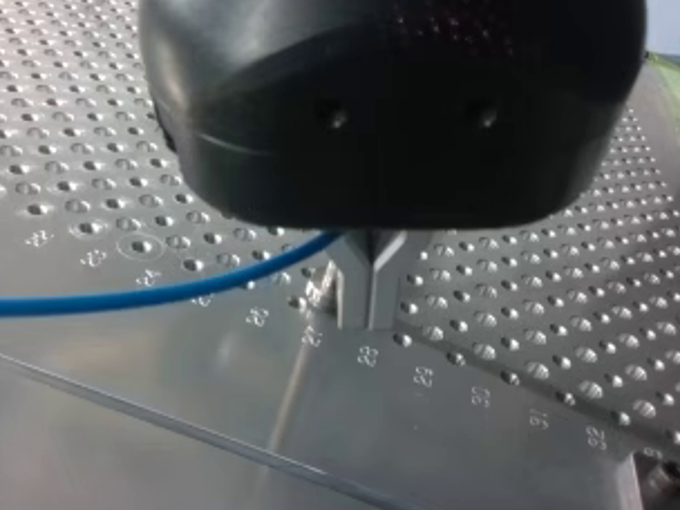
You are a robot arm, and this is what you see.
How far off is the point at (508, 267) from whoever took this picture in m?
Measured from the camera, the point at (508, 267) is 0.304 m away.
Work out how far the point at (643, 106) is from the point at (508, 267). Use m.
As the crow flies, the point at (643, 106) to the point at (508, 267) is 0.353 m.
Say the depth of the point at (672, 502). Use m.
The camera is separated from the point at (672, 502) by 0.207 m.
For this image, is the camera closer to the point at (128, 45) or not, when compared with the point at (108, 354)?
no
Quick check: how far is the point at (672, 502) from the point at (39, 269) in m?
The distance from the point at (672, 502) to the point at (39, 269) is 0.211 m.
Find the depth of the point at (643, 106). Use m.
The depth of the point at (643, 106) is 0.581 m.
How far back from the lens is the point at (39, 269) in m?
The photo places the point at (39, 269) at a depth of 0.220 m.
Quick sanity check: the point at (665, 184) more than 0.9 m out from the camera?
no
